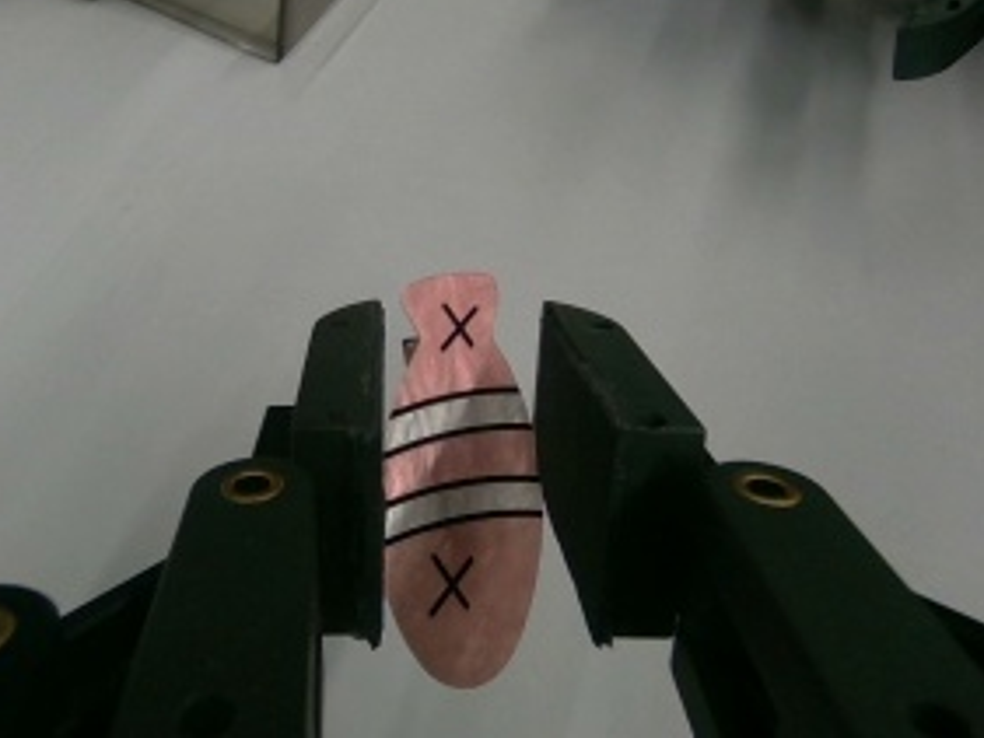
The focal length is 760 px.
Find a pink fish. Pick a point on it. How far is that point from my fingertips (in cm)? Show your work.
Where the fingertips would meet: at (460, 369), depth: about 11.4 cm
Pink fish: at (463, 508), depth: about 9.1 cm
Forward = object depth - fingertip depth = 9.1 - 11.4 = -2.3 cm
Right of the fingertips: about -0.1 cm
Down from the fingertips: about 1.5 cm
Straight-line distance = sqrt(forward^2 + right^2 + down^2) = sqrt((-2.3)^2 + (-0.1)^2 + 1.5^2) = 2.7 cm
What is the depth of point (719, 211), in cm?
23.0
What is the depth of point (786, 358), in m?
0.202
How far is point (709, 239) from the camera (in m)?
0.223
